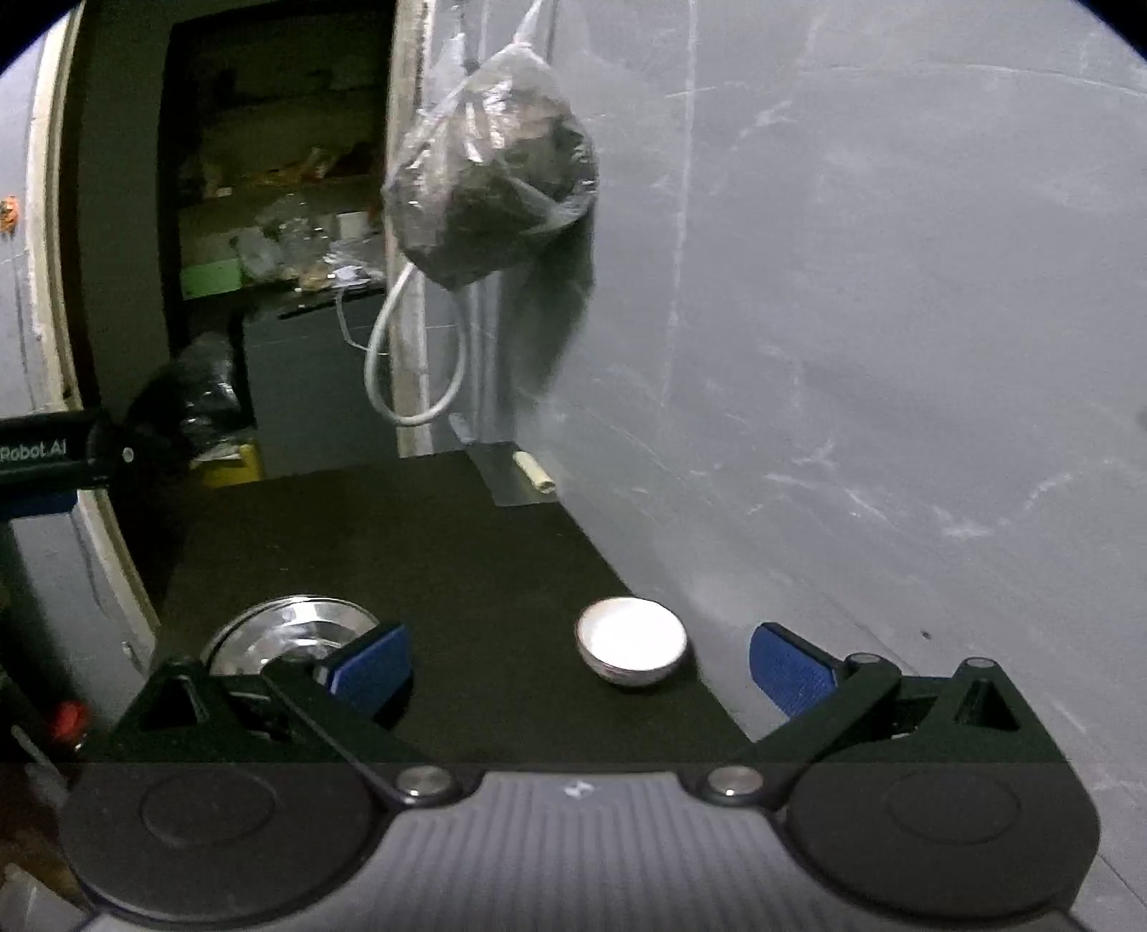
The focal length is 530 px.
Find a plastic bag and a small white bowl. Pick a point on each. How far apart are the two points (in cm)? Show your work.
Plastic bag: at (495, 194), depth ≈ 41.9 cm
Small white bowl: at (631, 640), depth ≈ 41.2 cm
Gap in the image plane ≈ 40.4 cm
Depth gap = 41.9 − 41.2 = 0.7 cm
Total distance = √(gap in the image plane² + depth gap²) = √(40.4² + 0.7²) = 40.4 cm
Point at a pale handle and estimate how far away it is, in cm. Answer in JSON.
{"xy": [535, 473], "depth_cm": 67.2}
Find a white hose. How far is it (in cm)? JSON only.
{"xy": [376, 347], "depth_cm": 75.5}
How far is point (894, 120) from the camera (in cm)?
17.0
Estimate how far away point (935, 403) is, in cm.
20.0
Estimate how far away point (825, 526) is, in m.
0.279
